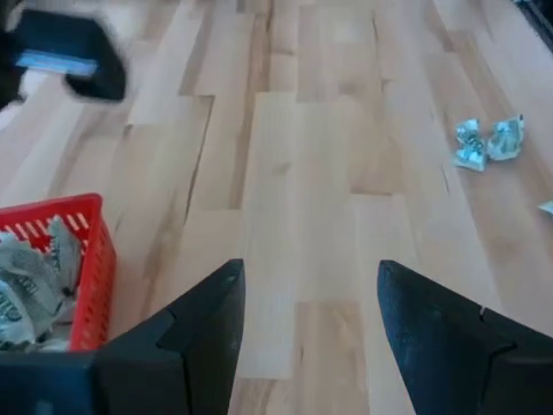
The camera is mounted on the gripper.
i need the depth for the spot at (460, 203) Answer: 0.285 meters
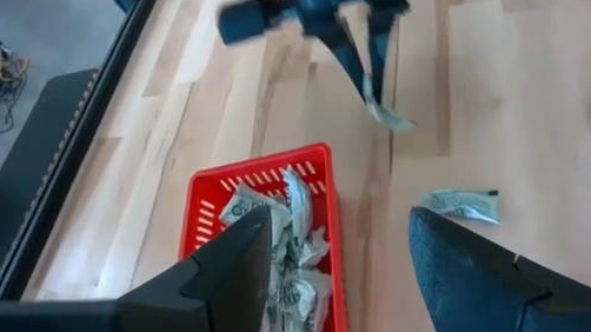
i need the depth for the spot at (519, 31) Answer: 0.299 meters
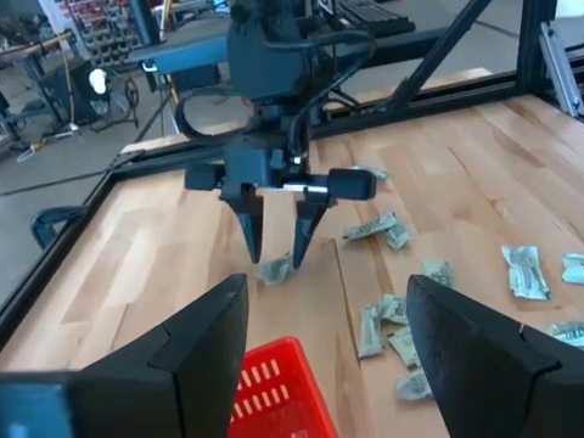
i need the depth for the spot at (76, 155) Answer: 3.428 meters
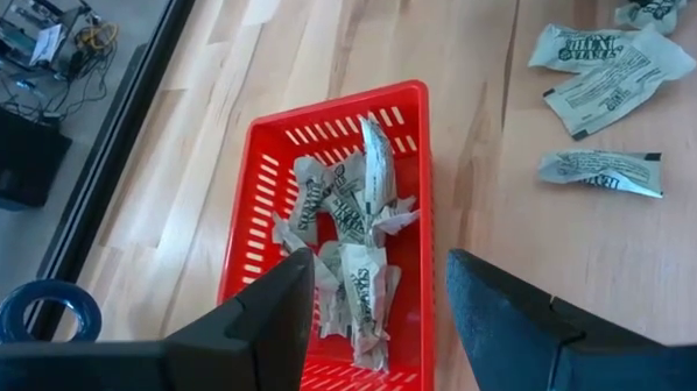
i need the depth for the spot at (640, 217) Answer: 0.175 meters
